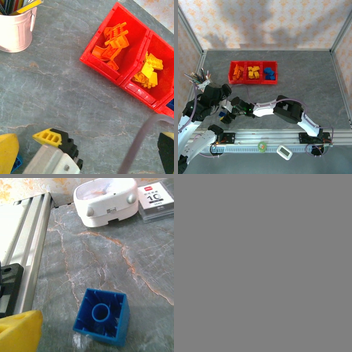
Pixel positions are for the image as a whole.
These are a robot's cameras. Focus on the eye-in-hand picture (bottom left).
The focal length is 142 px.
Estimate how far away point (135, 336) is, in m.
0.123
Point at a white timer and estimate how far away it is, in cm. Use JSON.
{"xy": [106, 199], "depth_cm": 17.5}
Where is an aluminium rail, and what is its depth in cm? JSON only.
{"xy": [31, 250], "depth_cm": 22.0}
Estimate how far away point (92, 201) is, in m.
0.175
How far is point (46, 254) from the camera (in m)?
0.208
